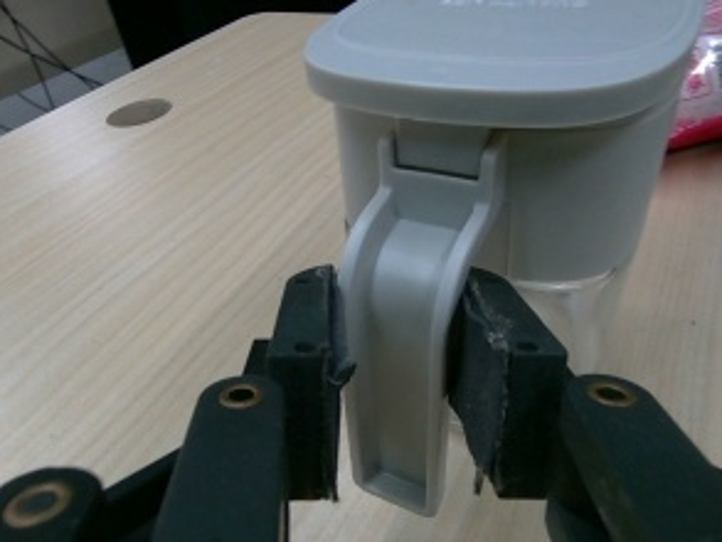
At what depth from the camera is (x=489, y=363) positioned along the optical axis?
7.9 cm

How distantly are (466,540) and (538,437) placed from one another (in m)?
0.079

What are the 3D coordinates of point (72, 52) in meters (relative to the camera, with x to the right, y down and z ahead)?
(-0.824, -0.624, 1.491)

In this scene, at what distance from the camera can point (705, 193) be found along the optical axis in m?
0.251

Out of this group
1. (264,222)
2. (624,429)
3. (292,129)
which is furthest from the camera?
(292,129)

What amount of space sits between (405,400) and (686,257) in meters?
0.177

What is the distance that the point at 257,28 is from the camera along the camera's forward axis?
21.39 inches

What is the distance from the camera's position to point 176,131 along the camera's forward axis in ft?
1.192

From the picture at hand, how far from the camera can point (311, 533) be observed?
0.479 ft

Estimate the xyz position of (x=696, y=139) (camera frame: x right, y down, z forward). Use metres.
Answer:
(0.165, -0.065, 0.265)

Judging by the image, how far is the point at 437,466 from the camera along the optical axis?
96mm

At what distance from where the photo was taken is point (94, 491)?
5.7 centimetres

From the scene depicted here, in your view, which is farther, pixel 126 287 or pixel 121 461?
pixel 126 287

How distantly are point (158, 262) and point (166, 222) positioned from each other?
0.034 meters

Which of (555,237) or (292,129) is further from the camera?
(292,129)

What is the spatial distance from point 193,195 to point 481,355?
0.806ft

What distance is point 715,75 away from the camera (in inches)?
9.77
